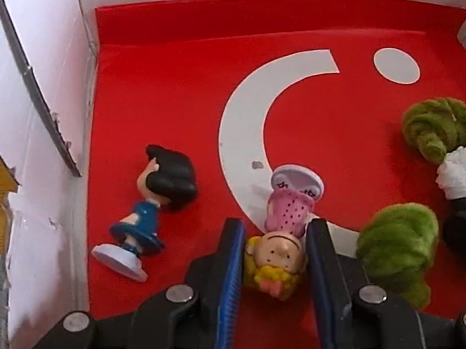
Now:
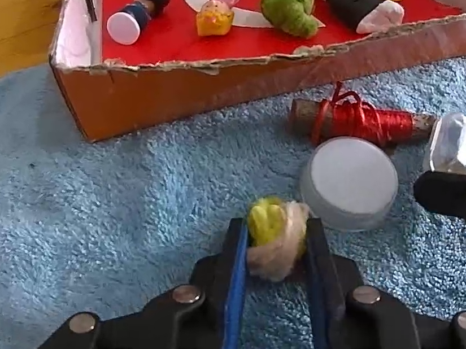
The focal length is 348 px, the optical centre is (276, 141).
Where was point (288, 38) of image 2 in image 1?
hidden
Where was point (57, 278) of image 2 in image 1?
out of view
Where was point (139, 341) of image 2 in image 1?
on the gripper
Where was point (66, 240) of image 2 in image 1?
out of view
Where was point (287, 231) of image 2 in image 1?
out of view
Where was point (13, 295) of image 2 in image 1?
out of view
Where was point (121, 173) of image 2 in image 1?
out of view
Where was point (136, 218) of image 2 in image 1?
out of view
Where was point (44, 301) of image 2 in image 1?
out of view
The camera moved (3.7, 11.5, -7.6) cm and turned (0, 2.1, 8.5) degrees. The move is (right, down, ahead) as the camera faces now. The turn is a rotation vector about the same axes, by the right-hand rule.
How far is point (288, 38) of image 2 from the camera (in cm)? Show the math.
Match in image 1: hidden, so can't triangulate
Estimated depth ≈ 19.5 cm
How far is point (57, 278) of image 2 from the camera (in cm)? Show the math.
Match in image 1: out of view, so can't triangulate
Estimated depth ≈ 10.6 cm
